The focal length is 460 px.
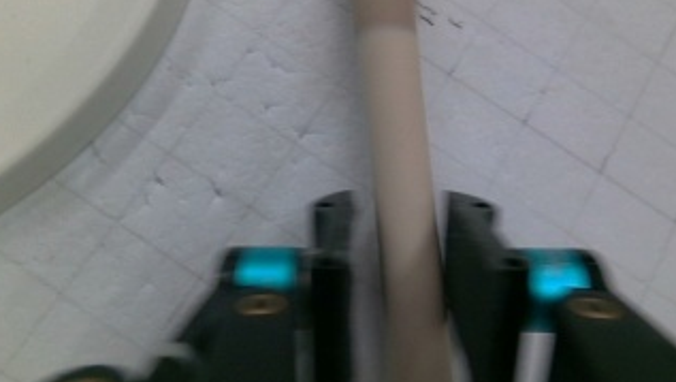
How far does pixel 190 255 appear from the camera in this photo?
111mm

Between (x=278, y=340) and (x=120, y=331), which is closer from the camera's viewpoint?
(x=278, y=340)

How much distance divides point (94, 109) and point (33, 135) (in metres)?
0.014

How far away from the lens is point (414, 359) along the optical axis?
0.088m

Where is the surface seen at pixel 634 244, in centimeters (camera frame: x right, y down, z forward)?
(7.8, 1.4, 11.8)

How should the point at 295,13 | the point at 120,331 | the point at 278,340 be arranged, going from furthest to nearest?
the point at 295,13, the point at 120,331, the point at 278,340

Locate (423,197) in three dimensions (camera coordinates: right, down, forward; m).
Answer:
(0.017, 0.001, 0.094)

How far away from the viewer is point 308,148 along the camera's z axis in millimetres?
119

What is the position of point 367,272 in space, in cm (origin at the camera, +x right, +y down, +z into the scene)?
(0.6, 1.7, 9.5)

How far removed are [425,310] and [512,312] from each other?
0.81 inches

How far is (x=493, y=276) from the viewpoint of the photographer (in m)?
0.073

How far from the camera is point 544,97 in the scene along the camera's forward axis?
12.6 centimetres

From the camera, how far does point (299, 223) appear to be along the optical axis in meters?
0.114

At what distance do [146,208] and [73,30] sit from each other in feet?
0.144

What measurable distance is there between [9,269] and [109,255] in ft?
0.073

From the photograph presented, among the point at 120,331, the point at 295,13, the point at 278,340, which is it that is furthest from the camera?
the point at 295,13

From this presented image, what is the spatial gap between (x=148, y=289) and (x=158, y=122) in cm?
4.1

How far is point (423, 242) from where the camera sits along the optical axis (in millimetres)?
92

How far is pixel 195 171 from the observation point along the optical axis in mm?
115

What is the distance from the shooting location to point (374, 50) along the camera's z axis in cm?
9.9

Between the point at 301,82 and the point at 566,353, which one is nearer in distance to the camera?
the point at 566,353

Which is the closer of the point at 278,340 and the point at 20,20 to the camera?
the point at 278,340

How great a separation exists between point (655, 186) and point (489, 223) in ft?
0.224
